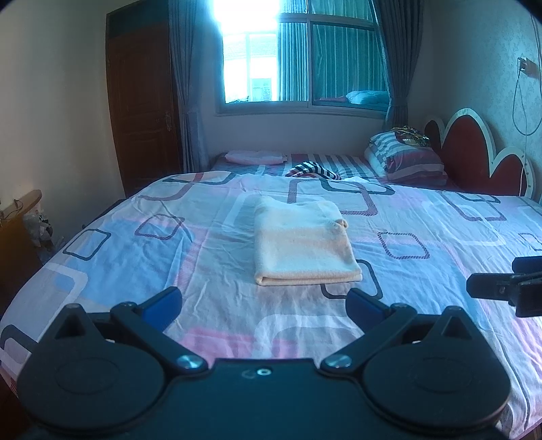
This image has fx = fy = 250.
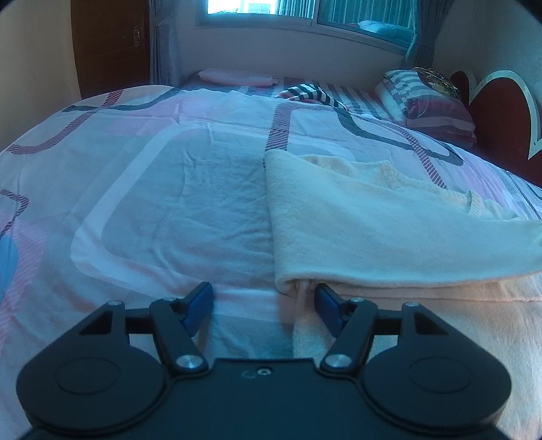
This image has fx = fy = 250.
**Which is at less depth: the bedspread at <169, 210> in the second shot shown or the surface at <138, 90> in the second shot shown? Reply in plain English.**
the bedspread at <169, 210> in the second shot shown

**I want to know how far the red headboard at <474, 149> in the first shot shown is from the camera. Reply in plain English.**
Roughly 1.25 m from the viewpoint.

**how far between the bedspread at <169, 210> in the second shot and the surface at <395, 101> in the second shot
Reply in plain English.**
Straight line: 1.58 m.

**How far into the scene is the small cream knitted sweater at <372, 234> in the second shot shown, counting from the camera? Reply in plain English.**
I'd estimate 0.20 m.

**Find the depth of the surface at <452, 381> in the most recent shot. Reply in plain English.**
Estimated at 0.04 m.

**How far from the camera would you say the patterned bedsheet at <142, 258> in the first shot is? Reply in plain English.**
0.47 m, roughly.

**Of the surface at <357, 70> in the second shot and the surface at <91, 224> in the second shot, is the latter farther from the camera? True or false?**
false

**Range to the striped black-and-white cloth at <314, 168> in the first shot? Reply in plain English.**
The striped black-and-white cloth at <314, 168> in the first shot sits about 1.31 m away.

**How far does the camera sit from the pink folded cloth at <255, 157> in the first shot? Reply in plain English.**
Roughly 2.08 m from the viewpoint.

